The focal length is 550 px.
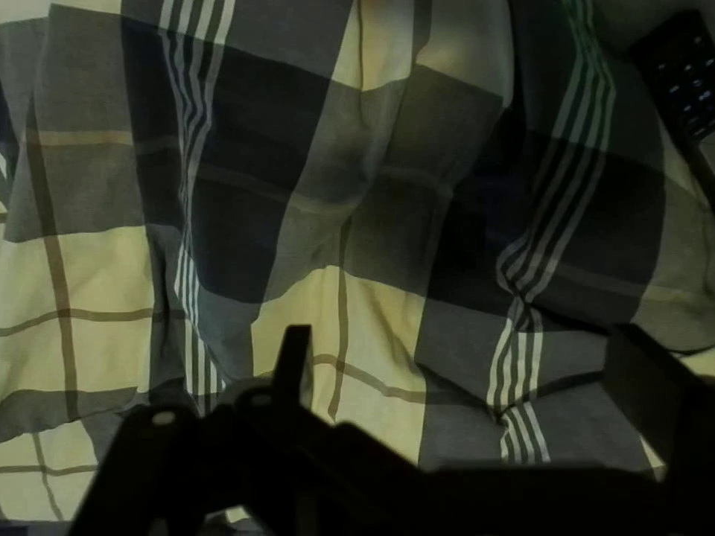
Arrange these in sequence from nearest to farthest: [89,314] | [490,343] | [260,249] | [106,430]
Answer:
[260,249] < [490,343] < [89,314] < [106,430]

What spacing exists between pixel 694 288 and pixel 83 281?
43.1 centimetres

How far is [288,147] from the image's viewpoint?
31.6cm

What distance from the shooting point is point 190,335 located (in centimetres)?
44.9

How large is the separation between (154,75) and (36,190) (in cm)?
11.7

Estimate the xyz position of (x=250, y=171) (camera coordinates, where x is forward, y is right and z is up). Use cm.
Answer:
(32.1, -6.3, 5.7)

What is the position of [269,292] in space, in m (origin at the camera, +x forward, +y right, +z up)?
(0.353, -0.057, -0.016)

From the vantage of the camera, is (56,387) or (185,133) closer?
(185,133)

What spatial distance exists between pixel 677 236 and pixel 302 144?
24.1 cm

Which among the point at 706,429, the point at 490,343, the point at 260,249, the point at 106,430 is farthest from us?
the point at 106,430

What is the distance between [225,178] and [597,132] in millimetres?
218

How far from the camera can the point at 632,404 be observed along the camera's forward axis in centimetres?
14.5

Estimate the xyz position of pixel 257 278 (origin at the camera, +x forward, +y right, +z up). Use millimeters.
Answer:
(346, -63, -7)

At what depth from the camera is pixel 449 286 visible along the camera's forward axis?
14.65 inches

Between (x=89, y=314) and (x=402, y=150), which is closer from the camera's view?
(x=402, y=150)

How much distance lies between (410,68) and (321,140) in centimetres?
6.3

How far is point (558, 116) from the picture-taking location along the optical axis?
0.31 m

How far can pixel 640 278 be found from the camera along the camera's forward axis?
342mm

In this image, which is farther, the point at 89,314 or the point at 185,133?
the point at 89,314

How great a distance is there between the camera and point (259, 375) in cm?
39.9

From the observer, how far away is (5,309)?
400 mm

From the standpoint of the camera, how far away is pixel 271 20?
0.944ft

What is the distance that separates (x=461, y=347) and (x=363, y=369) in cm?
7.3
